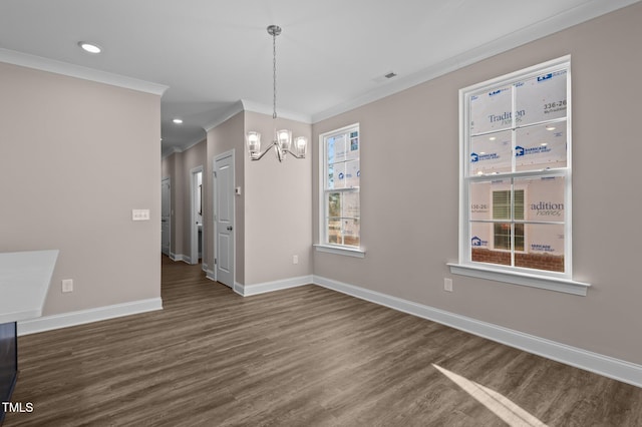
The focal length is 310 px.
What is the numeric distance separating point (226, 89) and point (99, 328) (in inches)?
119

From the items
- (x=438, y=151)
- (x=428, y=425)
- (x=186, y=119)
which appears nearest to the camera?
(x=428, y=425)

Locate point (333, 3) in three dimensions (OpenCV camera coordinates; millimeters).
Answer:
(94, -1575, 2303)

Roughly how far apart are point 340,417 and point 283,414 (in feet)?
1.11

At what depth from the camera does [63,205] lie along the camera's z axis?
3197 millimetres

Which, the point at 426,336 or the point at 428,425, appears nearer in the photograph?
the point at 428,425

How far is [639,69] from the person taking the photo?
212 cm

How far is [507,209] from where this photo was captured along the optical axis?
2857mm

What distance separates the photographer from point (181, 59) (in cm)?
309

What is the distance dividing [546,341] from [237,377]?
247cm

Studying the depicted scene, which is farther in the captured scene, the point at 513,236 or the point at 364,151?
the point at 364,151

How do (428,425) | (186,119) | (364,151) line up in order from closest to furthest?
(428,425)
(364,151)
(186,119)

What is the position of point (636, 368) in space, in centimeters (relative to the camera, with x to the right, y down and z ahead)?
(216, 106, 210)

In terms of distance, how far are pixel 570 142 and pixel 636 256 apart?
0.93 meters

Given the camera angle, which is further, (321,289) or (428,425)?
(321,289)

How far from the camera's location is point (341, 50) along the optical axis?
2.97 m

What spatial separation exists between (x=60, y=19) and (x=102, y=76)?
99 cm

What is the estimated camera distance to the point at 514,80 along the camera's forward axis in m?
2.78

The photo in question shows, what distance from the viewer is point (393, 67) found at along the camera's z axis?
332 centimetres

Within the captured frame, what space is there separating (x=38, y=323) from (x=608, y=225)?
16.6 ft

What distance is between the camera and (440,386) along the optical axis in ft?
6.88

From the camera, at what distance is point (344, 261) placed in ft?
14.6

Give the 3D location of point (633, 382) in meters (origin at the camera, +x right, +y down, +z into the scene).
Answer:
(2.14, 1.16, 2.10)
